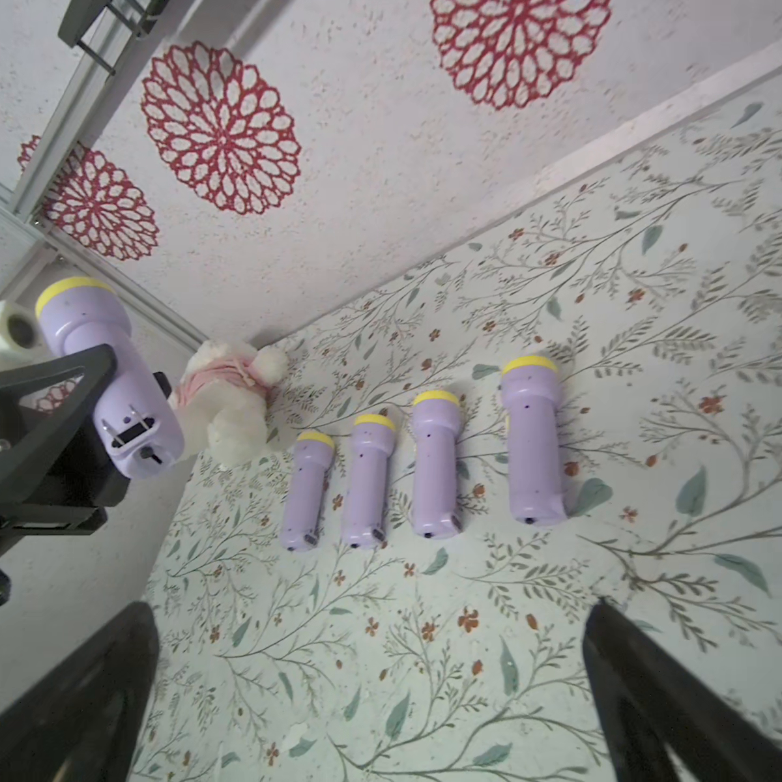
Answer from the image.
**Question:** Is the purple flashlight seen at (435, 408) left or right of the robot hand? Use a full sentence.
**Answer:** Aligning the TCP with the purple flashlight seen at (435, 408) requires a shift to the right.

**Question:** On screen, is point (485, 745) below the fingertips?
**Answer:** Yes.

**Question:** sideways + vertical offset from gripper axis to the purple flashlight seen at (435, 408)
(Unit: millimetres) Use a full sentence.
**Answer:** Aligning the claw with the purple flashlight seen at (435, 408) in the gripper's own frame takes 56 mm to the right and 112 mm down.

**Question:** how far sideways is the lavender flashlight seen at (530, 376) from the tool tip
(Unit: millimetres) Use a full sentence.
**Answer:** In the left-right direction, the lavender flashlight seen at (530, 376) is displaced from the claw by 124 mm to the right.

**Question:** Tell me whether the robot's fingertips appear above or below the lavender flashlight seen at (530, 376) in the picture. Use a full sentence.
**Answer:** The robot's fingertips appear below the lavender flashlight seen at (530, 376) in the picture.

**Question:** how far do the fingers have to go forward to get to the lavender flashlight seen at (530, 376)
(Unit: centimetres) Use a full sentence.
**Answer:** Looking down the gripper's axis, the fingertips are behind the lavender flashlight seen at (530, 376) by 25.2 cm.

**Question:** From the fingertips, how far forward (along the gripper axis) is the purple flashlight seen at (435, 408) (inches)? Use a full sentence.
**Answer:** The remaining forward travel before the fingers are even with the purple flashlight seen at (435, 408) is 11.4 in.

